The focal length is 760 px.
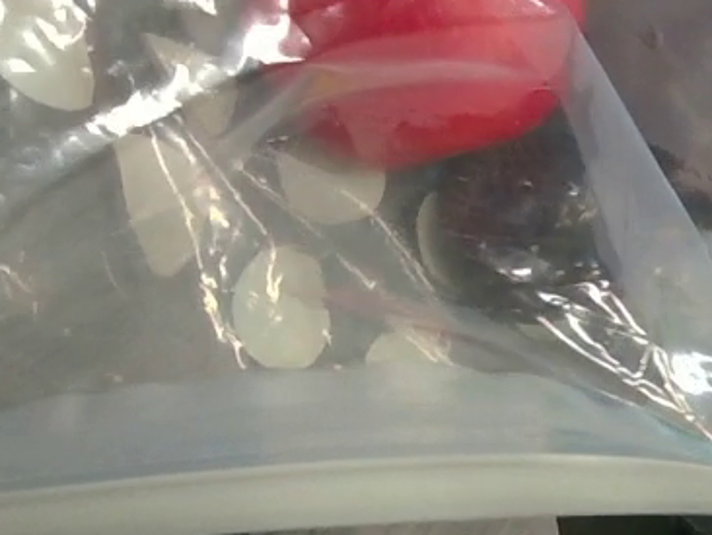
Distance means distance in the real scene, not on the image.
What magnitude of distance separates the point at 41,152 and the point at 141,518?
0.10 metres

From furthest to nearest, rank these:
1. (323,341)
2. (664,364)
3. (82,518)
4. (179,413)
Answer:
(664,364) → (323,341) → (179,413) → (82,518)

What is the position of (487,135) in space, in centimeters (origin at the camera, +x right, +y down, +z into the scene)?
(2.9, -2.9, 16.8)

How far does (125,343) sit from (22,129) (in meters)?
0.05

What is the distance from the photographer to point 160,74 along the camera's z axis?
0.545ft

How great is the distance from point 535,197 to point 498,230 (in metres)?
0.01

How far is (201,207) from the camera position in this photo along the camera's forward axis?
16.7 cm

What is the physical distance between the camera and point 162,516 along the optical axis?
3.35 inches

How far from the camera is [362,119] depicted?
164 mm

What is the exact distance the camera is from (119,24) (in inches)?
6.58

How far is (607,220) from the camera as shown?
0.655 ft

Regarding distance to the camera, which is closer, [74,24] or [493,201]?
[74,24]

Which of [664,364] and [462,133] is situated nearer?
[462,133]

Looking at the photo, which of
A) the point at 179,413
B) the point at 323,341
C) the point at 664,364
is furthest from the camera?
the point at 664,364

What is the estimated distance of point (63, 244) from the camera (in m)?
0.15

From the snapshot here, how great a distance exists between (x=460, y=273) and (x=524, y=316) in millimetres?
21

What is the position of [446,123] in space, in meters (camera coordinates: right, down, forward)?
(0.019, -0.030, 0.163)

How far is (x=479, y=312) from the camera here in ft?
0.63

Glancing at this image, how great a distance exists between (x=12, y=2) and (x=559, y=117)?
0.393 ft

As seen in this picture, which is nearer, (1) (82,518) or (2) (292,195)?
(1) (82,518)

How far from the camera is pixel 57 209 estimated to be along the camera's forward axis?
0.513ft

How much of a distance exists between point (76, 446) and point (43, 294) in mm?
30

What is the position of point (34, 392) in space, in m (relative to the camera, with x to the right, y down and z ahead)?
(-0.060, 0.023, 0.145)
